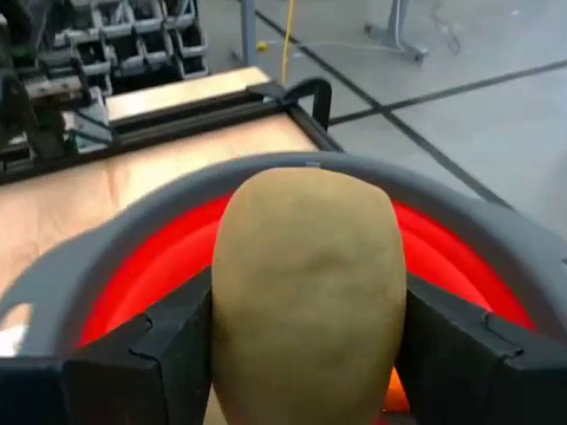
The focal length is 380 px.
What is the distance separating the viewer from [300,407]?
3.24 inches

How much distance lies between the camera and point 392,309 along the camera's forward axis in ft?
0.28

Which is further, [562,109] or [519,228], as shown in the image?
[562,109]

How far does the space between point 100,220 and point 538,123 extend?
2400 millimetres

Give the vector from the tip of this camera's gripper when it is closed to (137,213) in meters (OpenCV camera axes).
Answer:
(-0.075, -0.019, 0.072)

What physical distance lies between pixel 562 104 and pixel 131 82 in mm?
2467

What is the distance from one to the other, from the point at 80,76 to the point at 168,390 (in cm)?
37.1

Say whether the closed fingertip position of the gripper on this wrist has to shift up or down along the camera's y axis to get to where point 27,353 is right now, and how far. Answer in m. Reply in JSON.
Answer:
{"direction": "down", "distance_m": 0.031}

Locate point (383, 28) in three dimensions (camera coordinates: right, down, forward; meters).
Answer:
(0.808, -1.501, 3.176)

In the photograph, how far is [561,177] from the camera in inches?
72.13

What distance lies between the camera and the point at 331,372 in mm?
81

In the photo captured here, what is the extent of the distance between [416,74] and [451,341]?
2817 millimetres

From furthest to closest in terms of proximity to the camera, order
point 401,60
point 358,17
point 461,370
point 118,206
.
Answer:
point 358,17
point 401,60
point 118,206
point 461,370

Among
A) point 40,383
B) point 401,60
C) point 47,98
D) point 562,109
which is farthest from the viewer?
point 401,60

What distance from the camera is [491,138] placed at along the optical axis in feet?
6.76

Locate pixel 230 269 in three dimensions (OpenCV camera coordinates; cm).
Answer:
(-1.2, 1.3, 8.4)

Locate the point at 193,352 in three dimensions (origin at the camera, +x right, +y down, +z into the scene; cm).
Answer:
(-1.8, 2.8, 7.4)

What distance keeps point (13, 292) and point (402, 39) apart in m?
3.31

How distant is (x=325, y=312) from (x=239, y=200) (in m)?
0.03

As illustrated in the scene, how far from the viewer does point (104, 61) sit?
76.15 inches

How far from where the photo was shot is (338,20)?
333.4cm

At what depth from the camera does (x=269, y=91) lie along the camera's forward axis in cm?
65.8

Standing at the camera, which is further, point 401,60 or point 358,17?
point 358,17

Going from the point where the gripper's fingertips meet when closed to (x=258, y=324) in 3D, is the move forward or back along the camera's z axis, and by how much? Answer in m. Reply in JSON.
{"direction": "back", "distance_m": 0.028}

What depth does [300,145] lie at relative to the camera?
0.58 metres

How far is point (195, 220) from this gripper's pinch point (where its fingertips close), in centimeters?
10.6

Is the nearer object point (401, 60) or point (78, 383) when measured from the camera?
point (78, 383)
